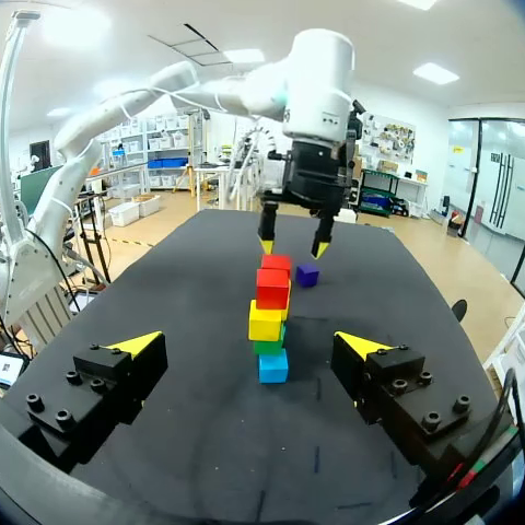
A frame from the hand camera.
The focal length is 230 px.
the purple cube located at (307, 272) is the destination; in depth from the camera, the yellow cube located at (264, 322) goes farther
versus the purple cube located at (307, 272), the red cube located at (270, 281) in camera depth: closer
